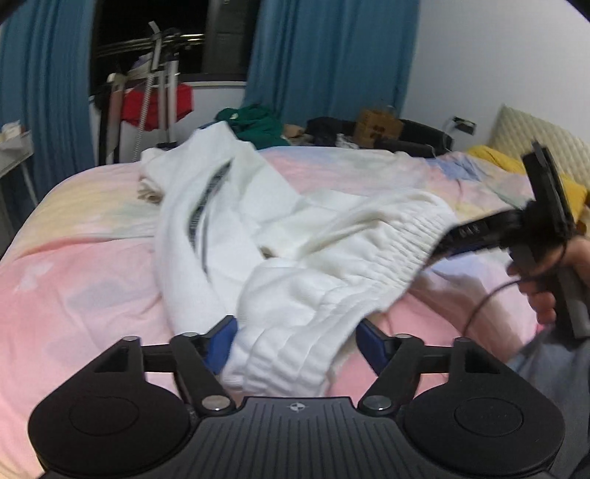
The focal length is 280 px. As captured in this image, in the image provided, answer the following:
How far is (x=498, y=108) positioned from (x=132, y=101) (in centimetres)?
218.9

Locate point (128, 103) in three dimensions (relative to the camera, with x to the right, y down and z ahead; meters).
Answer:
(-0.936, -0.837, 1.118)

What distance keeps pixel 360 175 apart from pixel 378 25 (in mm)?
1950

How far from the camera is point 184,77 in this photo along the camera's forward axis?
1.496 meters

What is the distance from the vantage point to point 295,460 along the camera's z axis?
0.044 m

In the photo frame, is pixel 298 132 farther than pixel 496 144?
Yes

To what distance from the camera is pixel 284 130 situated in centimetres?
170.2

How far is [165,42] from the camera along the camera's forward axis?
0.899 metres

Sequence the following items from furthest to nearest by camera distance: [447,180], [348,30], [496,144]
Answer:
1. [348,30]
2. [496,144]
3. [447,180]

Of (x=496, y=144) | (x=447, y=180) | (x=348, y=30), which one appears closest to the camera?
(x=447, y=180)

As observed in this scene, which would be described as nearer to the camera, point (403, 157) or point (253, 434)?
point (253, 434)

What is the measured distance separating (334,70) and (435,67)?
0.830 m

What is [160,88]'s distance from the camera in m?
1.104

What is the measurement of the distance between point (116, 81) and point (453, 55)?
2.165 meters

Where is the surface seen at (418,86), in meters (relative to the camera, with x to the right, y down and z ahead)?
(1.006, -1.432, 1.840)

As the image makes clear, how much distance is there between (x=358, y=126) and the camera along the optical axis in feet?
6.400

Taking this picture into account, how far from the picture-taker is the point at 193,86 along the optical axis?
153.2cm

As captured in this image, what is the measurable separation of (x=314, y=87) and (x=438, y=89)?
0.978 metres

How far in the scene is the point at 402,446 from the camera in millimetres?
45

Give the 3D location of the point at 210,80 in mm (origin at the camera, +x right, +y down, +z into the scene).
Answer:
(-624, -1233, 1578)

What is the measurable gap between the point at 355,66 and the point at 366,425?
2.333m

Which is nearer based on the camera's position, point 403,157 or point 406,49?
point 403,157

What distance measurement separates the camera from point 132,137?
140.6 cm
